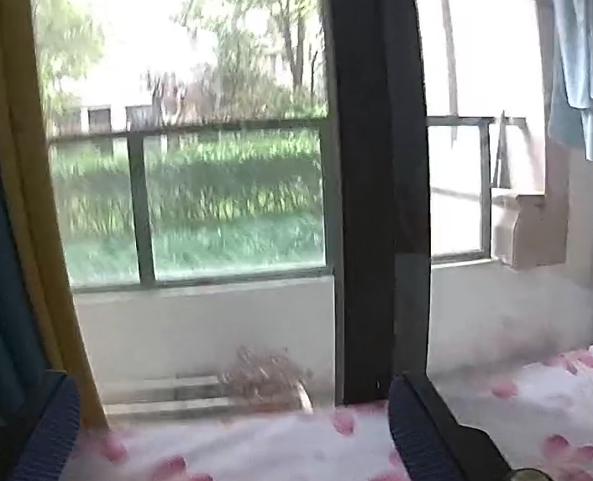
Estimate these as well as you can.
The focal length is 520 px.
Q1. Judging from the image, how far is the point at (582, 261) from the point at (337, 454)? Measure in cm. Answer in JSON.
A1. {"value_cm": 212.9}

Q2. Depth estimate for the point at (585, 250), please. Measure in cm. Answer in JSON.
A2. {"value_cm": 214.9}

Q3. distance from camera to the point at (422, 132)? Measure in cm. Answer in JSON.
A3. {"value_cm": 60.8}

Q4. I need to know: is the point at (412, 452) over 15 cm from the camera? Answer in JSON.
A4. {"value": false}

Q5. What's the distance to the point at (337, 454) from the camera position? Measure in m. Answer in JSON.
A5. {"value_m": 0.484}

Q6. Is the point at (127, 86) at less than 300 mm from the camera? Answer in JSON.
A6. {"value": false}

